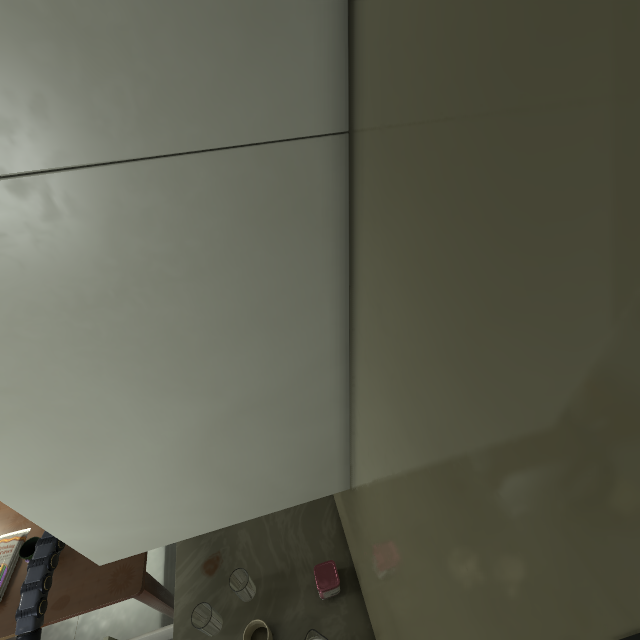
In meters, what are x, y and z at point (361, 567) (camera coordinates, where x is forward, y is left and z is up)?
(1.089, -0.129, -0.771)

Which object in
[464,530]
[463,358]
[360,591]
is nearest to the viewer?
[463,358]

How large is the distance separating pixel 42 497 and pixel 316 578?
90.0cm

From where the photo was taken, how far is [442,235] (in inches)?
9.94

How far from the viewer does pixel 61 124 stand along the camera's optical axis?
0.314 meters

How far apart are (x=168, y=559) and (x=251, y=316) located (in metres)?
2.293

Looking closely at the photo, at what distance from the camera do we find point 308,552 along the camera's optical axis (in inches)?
51.95

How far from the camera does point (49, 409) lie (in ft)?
1.673

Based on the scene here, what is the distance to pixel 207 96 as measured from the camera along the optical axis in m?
0.330

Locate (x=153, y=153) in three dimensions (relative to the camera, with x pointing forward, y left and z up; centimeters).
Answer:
(34.7, 16.5, 16.5)

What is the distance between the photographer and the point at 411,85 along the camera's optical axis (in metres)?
0.250

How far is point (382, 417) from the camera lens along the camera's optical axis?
504mm

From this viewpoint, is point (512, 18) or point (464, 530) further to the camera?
point (464, 530)

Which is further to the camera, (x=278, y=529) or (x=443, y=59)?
(x=278, y=529)

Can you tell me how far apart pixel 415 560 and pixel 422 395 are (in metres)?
0.307

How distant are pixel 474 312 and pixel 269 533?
57.18 inches

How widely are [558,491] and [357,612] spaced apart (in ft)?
4.351

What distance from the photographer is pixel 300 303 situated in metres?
0.511

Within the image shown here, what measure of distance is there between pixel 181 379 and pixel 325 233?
314 mm

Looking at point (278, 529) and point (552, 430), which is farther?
point (278, 529)

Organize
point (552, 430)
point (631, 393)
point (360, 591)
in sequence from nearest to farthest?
point (631, 393) < point (552, 430) < point (360, 591)

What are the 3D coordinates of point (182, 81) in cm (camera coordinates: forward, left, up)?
(31.8, 12.5, 21.7)

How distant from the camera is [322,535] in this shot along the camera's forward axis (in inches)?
53.56
